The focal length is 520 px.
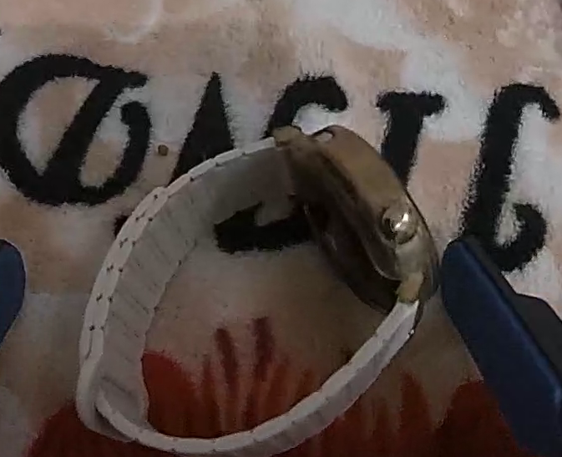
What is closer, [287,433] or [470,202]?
[287,433]

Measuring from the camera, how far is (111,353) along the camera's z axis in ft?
0.320

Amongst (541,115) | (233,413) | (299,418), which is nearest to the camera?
(299,418)

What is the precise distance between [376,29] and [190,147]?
6.6 cm

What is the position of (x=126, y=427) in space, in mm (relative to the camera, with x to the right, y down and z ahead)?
(-26, 37, 85)

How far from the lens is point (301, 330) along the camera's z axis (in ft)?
0.380

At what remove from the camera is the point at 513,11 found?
15.1 centimetres

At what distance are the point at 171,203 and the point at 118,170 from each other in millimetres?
26

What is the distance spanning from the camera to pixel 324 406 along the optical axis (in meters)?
0.085

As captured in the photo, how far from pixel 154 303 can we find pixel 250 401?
31 millimetres

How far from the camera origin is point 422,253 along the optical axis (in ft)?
0.300

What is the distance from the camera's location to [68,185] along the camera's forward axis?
123 millimetres

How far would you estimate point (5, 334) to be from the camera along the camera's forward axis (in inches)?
3.95

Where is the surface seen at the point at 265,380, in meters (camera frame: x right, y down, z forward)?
(-0.003, 0.034, 0.111)

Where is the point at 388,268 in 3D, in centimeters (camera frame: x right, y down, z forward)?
(1.9, 0.8, 9.2)

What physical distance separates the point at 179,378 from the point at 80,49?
98mm

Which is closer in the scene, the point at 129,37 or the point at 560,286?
the point at 560,286

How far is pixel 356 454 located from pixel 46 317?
74 millimetres

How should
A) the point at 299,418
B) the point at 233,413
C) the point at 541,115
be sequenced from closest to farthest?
the point at 299,418, the point at 233,413, the point at 541,115

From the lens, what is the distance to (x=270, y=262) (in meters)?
0.122

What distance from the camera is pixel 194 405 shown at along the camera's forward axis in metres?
0.109

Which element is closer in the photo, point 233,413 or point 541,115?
point 233,413

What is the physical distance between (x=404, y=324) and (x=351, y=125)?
0.062 m
